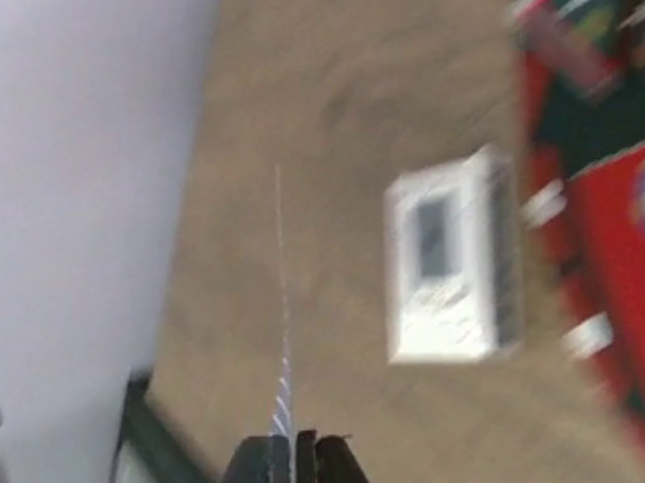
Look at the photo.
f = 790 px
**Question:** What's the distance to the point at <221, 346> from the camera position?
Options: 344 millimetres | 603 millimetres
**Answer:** 603 millimetres

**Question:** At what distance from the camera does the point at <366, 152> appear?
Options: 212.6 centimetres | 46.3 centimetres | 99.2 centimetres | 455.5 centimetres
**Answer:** 46.3 centimetres

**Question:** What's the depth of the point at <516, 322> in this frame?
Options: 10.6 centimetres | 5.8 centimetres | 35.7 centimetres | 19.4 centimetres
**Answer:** 35.7 centimetres

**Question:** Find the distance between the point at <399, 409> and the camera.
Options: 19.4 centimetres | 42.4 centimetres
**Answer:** 42.4 centimetres

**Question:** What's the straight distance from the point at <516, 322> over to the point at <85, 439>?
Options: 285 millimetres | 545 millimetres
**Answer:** 545 millimetres

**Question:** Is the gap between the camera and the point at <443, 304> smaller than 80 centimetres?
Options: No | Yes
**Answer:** Yes

